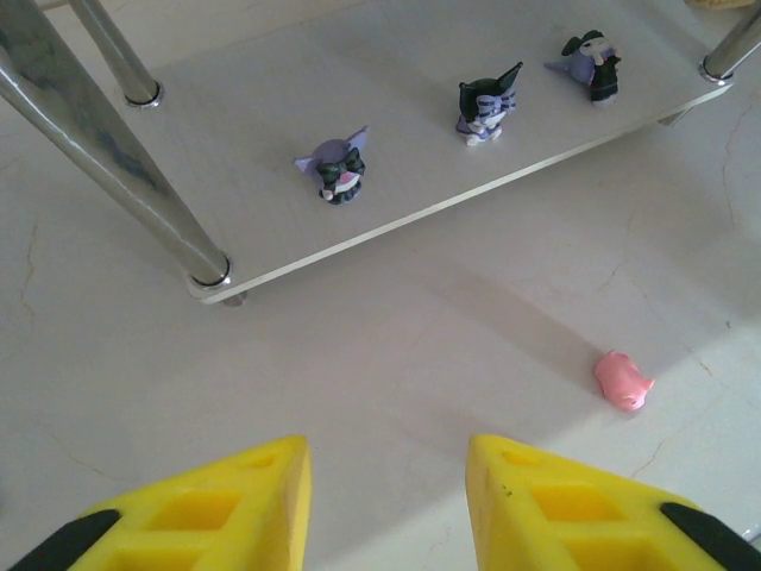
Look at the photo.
Figure out the distance from the fingertips to the metal leg located at (45, 83). (in m) Answer in a sentence.
The metal leg located at (45, 83) lies roughly 0.15 meters from the fingertips.
Is 0.6 meters more than the distance from the fingertips to the pink pig located at (624, 386)?
Yep.
To line the hand up with the dark figurine located at (334, 165), how far left or right, and how far up or down in m? Answer in a sentence.
To face the dark figurine located at (334, 165) head-on, the hand should translate 0.03 meters to the left and 0.01 meters up.
0.4 meters forward along the gripper axis — would that still leave it short of the dark figurine located at (334, 165)?
Nope.
